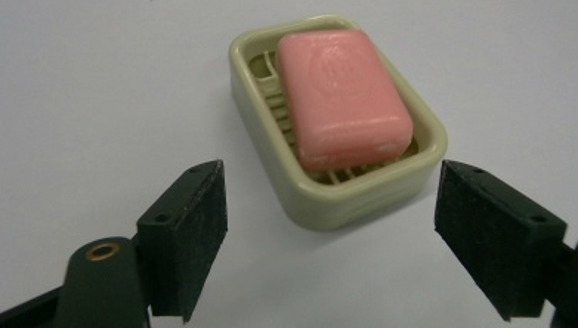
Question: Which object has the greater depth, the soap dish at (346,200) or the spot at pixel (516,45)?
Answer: spot at pixel (516,45)

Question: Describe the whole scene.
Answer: A pink bar of soap sits in a pale yellow-green dish with a slotted bottom, on a plain light grey surface. Two dark gripper fingers reach in from the lower left and lower right, on either side of the dish.

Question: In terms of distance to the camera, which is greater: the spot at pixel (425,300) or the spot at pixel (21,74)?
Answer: spot at pixel (21,74)

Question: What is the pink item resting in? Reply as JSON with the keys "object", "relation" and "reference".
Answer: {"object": "pink bar of soap", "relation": "in", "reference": "pale yellow-green soap dish"}

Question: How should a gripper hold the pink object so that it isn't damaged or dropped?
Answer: Grip it gently but steadily by its opposite sides, since soap can dent and turns slippery when wet.

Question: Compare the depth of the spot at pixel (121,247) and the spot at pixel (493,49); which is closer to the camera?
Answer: spot at pixel (121,247)

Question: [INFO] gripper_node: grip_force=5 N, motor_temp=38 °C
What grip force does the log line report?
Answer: The log line reports a grip force of 5 N.

